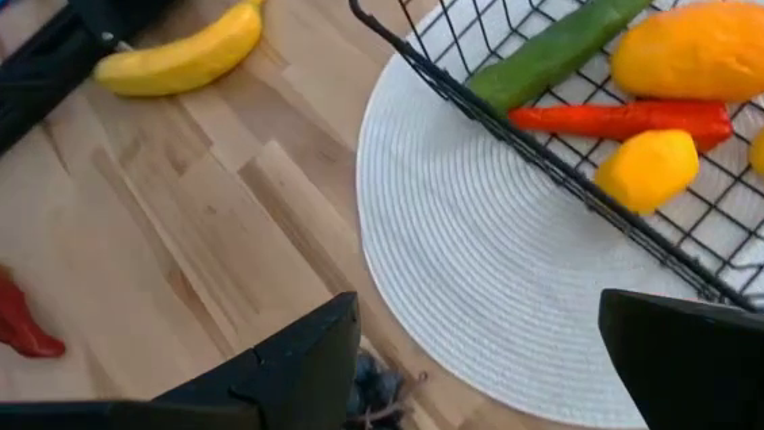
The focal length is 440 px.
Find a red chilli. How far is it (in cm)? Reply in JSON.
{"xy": [622, 121], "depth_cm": 30.1}
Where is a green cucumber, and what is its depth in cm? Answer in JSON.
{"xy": [568, 43], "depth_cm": 31.2}
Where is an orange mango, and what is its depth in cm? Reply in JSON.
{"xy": [710, 50], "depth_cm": 26.5}
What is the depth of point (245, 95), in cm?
40.2
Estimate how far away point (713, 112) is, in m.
0.283
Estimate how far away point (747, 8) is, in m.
0.266
